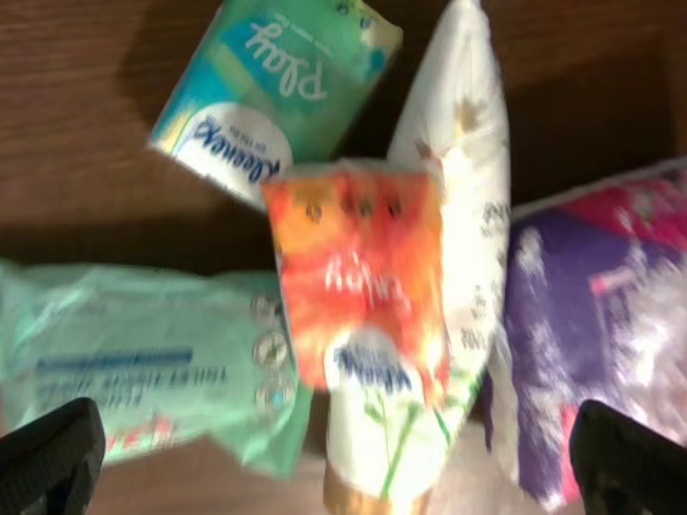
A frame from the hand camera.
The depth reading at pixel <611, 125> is 8.7 inches.
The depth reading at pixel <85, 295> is 6.1 inches.
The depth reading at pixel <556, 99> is 8.2 inches.
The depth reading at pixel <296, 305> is 6.0 inches.
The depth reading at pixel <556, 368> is 7.1 inches.
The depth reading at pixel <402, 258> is 5.2 inches.
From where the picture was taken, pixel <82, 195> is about 6.6 inches away.
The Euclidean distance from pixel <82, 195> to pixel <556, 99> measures 7.9 inches.
